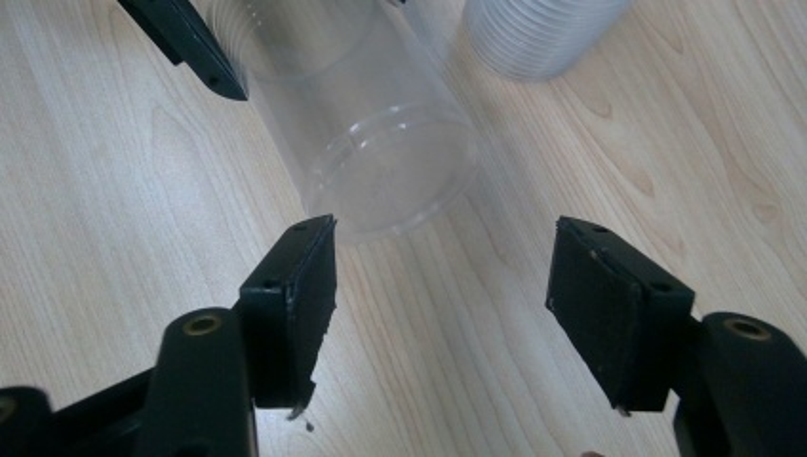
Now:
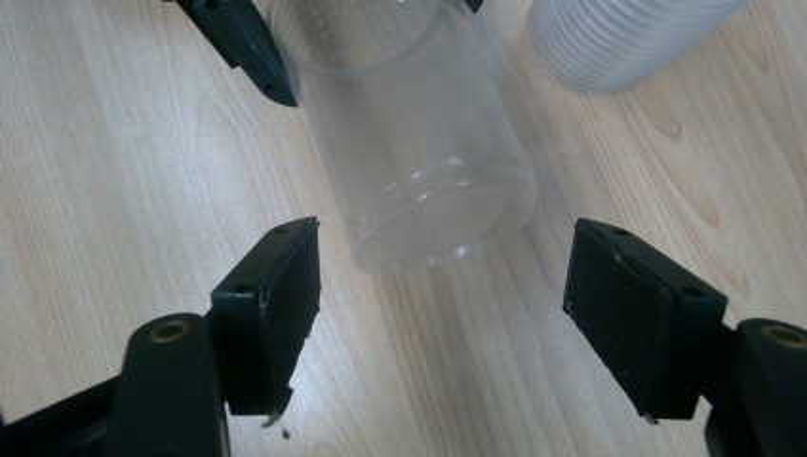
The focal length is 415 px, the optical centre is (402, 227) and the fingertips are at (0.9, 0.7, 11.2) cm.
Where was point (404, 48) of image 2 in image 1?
[346, 47]
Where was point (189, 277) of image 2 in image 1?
[152, 281]
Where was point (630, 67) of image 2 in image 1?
[559, 54]
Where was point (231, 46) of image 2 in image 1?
[171, 36]
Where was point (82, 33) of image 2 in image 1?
[31, 52]
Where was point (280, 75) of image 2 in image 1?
[225, 68]
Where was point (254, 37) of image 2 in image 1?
[195, 29]
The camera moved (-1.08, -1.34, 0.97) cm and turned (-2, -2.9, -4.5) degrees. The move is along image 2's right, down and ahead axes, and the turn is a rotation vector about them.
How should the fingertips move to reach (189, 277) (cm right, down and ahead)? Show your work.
In image 1: (152, 281)
Lens distortion: small
With the camera's turn undone = (152, 281) rotated by (2, 2.9, 4.5) degrees = (178, 247)
Shift in y = 247 - 277 = -30 px
Pixels from centre = 247 - 227 = 20 px
Depth = (focal length * move down - pixels from centre * move ahead) / shift = (415 * (-1.34) - 20 * 0.97) / (-30) = (-556.1 - 19.4) / (-30) = -575.5 / (-30) = 19.2 cm
Right of the camera = (x - centre x) * depth / focal length = (189 - 402) * 19.2 / 415 = -9.9 cm
Down from the camera = (y - centre y) * depth / focal length = (277 - 227) * 19.2 / 415 = 2.3 cm
Offset = (right, down, depth) - fingertips = (-9.9, 2.3, 19.2) - (0.9, 0.7, 11.2) = (-10.8, 1.6, 8.0) cm
Is that point where the fingertips would close? no
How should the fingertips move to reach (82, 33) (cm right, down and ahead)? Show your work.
In image 1: (31, 52)
Lens distortion: small
With the camera's turn undone = (31, 52) rotated by (2, 2.9, 4.5) degrees = (76, 15)
Shift in y = 15 - 33 = -18 px
Pixels from centre = 15 - 227 = -212 px
Depth = (focal length * move down - pixels from centre * move ahead) / shift = (415 * (-1.34) - (-212) * 0.97) / (-18) = (-556.1 - (-205.64)) / (-18) = -350.46 / (-18) = 19.5 cm
Right of the camera ~ -15.2 cm
Down from the camera ~ -9.2 cm
Offset = (right, down, depth) - fingertips = (-15.2, -9.2, 19.5) - (0.9, 0.7, 11.2) = (-16.1, -9.9, 8.3) cm
Is that point where the fingertips would close? no
